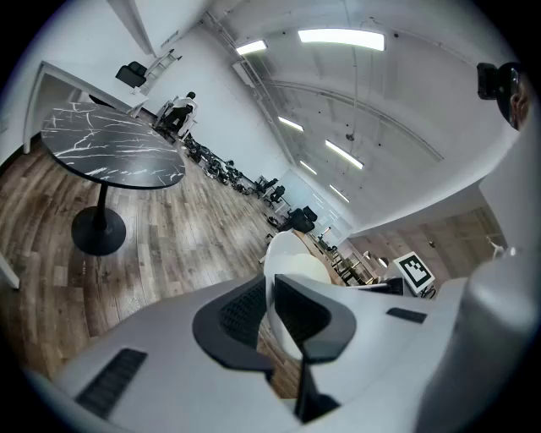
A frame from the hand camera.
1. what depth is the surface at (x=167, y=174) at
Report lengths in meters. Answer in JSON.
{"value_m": 0.49}
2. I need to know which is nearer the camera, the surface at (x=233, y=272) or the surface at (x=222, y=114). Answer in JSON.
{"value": "surface at (x=233, y=272)"}
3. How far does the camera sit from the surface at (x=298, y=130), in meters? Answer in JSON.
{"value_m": 5.29}
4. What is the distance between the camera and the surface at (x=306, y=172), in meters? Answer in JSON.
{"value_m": 6.24}
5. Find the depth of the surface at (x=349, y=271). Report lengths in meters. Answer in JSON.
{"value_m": 3.54}
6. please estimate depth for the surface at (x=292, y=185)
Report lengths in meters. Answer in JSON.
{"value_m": 6.16}
